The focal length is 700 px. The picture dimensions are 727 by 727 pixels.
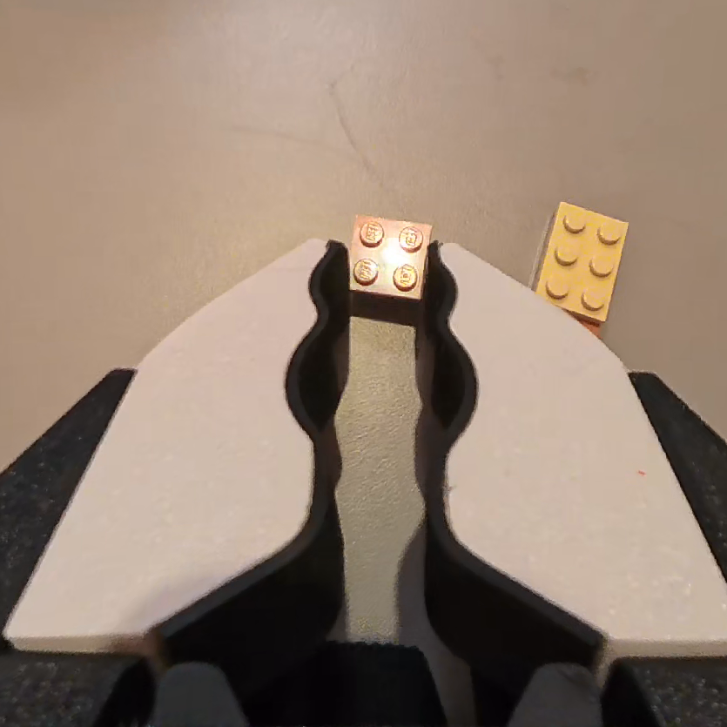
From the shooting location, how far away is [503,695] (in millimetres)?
137

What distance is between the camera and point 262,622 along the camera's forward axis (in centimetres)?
7.1

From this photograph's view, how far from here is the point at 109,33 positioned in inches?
6.35

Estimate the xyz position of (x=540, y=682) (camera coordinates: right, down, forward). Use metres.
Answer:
(0.015, 0.026, 0.061)

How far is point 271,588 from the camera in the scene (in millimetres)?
69

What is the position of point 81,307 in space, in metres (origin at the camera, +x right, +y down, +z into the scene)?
(-0.059, -0.012, 0.148)

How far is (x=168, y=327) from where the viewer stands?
149 mm

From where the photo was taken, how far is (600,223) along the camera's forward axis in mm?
153

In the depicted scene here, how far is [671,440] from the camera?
3.25 inches

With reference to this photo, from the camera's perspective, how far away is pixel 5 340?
0.480 feet

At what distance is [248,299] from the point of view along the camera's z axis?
4.25 inches

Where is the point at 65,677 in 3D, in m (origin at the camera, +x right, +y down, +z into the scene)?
(-0.025, 0.026, 0.062)
